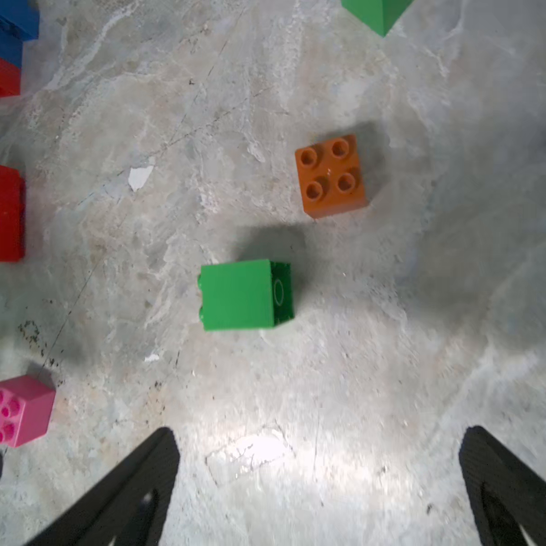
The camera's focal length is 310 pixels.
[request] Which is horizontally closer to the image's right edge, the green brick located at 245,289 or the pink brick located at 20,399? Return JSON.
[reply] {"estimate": "the green brick"}
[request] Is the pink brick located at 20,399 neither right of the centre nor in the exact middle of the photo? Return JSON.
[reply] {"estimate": "yes"}
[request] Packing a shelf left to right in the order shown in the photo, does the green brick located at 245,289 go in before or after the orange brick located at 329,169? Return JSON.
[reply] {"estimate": "before"}
